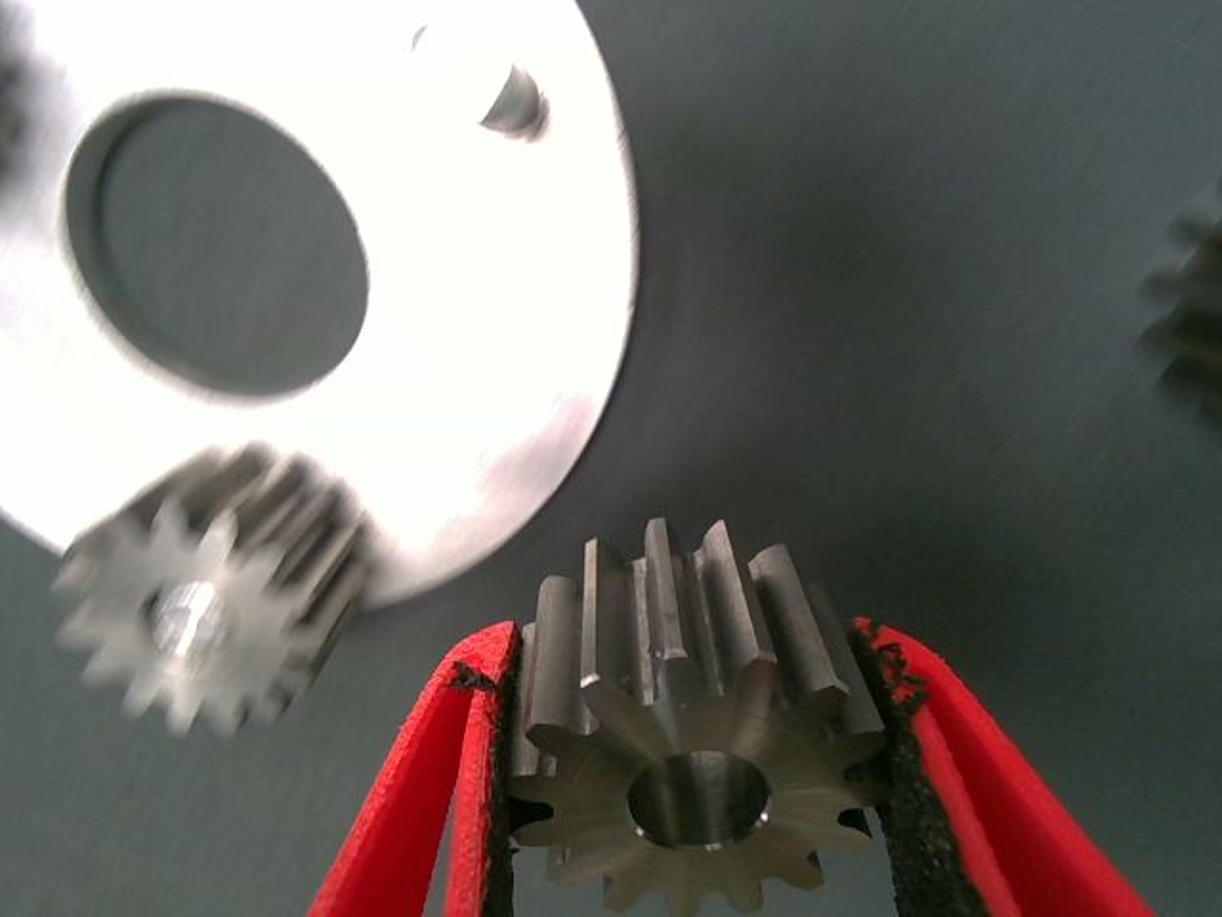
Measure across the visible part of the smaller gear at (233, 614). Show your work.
Physical size ≈ 4.3 cm
Edges: (146, 492), (292, 697)
Apparent size = √((292 − 146)² + (697 − 492)²) = 252 px
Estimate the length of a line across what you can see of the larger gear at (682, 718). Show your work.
Physical size ≈ 3.8 cm
Edges: (518, 708), (882, 731)
Apparent size = √((882 − 518)² + (731 − 708)²) = 365 px
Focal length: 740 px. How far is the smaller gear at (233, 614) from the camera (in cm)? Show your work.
Distance from the camera = focal length × physical size ÷ apparent size = 740 × 4.3 ÷ 252 = 12.6 cm
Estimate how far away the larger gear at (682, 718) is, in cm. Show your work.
Distance from the camera = focal length × physical size ÷ apparent size = 740 × 3.8 ÷ 365 = 7.7 cm
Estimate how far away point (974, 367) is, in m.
0.139
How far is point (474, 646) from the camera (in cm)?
8.7
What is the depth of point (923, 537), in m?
0.152
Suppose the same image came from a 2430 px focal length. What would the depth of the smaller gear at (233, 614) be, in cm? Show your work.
Distance from the camera = focal length × physical size ÷ apparent size = 2430 × 4.3 ÷ 252 = 41.5 cm
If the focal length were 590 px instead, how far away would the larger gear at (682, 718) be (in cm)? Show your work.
Distance from the camera = focal length × physical size ÷ apparent size = 590 × 3.8 ÷ 365 = 6.1 cm
